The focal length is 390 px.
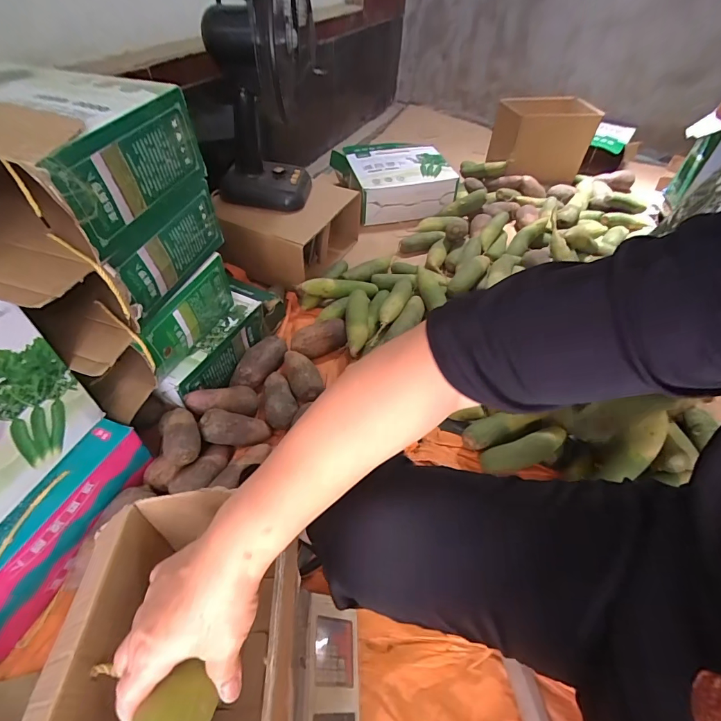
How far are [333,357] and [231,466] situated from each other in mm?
375

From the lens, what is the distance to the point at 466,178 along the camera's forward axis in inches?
64.65

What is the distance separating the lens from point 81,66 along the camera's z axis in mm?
812

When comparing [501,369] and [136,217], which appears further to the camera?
[136,217]

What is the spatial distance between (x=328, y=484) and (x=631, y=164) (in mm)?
2327

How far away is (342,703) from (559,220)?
1448 mm

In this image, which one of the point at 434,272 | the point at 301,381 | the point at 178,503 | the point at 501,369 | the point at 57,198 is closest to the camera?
the point at 501,369

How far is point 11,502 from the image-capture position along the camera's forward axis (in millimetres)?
563

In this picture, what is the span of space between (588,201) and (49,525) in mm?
1860

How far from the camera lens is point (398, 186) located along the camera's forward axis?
1362 millimetres

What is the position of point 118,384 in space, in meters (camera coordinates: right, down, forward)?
(-0.444, 0.044, 0.709)

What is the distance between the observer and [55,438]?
0.60 meters

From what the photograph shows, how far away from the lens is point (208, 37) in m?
0.90

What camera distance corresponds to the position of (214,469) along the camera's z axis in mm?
727

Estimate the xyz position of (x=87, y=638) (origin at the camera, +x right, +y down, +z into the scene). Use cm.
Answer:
(-20.4, 20.8, 28.9)

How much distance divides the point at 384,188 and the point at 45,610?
53.65 inches

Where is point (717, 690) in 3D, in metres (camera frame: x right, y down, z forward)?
(0.196, 0.181, 0.213)

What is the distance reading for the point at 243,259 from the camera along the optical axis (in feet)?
3.79

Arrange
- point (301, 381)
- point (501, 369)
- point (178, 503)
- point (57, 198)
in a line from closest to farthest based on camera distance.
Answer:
point (501, 369) → point (178, 503) → point (57, 198) → point (301, 381)

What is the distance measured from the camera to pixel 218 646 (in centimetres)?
24.5

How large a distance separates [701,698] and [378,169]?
57.40 inches

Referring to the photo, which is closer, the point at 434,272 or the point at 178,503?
the point at 178,503
